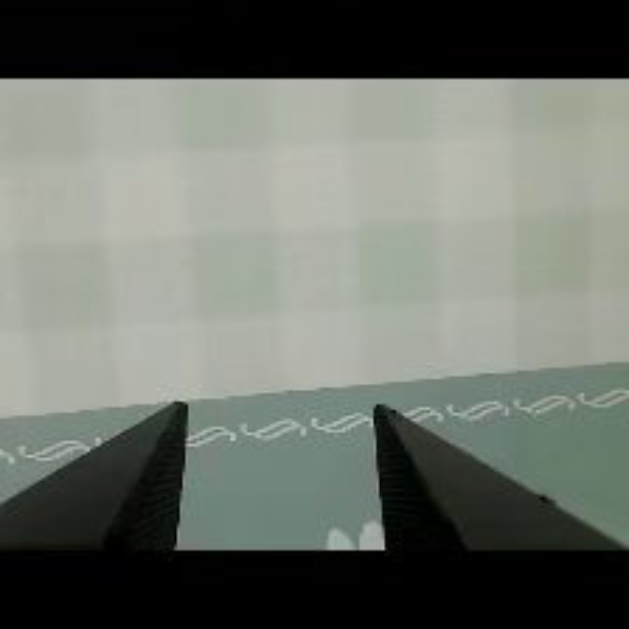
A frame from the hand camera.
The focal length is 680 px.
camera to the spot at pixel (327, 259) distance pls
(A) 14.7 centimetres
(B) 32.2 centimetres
(B) 32.2 centimetres
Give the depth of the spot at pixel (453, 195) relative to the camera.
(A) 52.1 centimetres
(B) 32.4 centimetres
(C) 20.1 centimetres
(B) 32.4 centimetres
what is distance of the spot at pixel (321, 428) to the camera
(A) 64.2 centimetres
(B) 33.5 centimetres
(B) 33.5 centimetres
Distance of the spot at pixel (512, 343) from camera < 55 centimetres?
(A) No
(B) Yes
(B) Yes
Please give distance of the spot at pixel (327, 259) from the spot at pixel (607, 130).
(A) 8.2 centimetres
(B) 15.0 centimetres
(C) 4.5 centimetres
(B) 15.0 centimetres
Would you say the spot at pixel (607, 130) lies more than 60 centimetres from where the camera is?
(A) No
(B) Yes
(A) No
